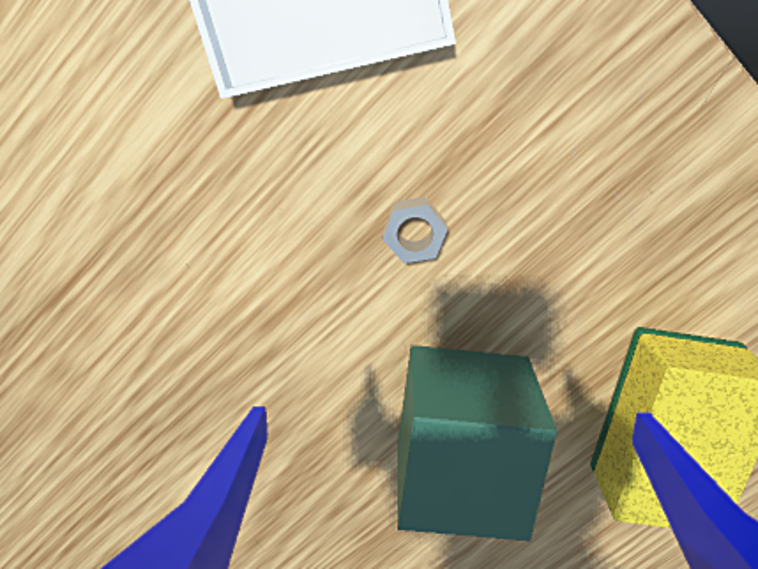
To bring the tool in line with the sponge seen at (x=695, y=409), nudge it right.
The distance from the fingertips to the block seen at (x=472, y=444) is 11.5 centimetres.
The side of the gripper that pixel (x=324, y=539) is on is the left.
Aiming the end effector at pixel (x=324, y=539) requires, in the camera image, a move down.
